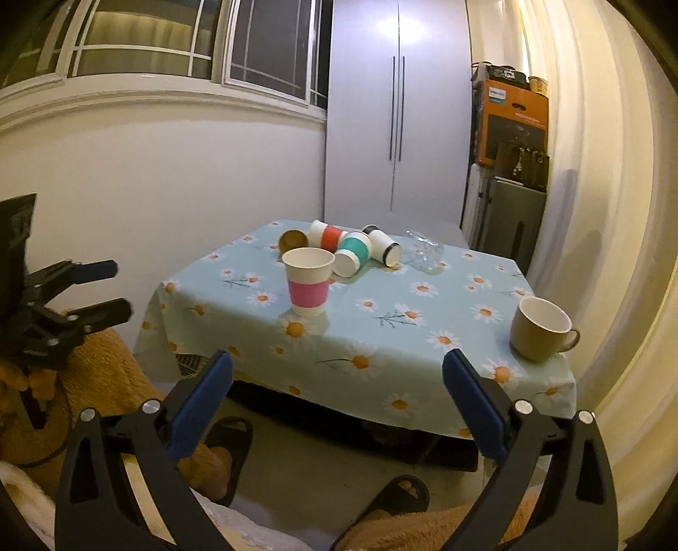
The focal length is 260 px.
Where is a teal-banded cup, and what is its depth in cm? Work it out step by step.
Location: (354, 251)
Endpoints: (338, 246), (365, 263)
Apparent size = sqrt((365 - 338)^2 + (263 - 246)^2) = 32 px
Real size: about 6.4 cm
Distance from the camera = focal length * real size / apparent size = 260 * 6.4 / 32 = 52.0 cm
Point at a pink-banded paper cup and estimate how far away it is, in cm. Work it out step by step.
Location: (307, 265)
Endpoints: (305, 247), (320, 314)
Apparent size = sqrt((320 - 305)^2 + (314 - 247)^2) = 69 px
Real size: about 10.6 cm
Distance from the camera = focal length * real size / apparent size = 260 * 10.6 / 69 = 39.9 cm
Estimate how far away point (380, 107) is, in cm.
146.3
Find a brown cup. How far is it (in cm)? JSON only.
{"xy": [540, 328], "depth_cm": 26.7}
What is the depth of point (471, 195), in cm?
145.2
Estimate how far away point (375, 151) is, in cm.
162.3
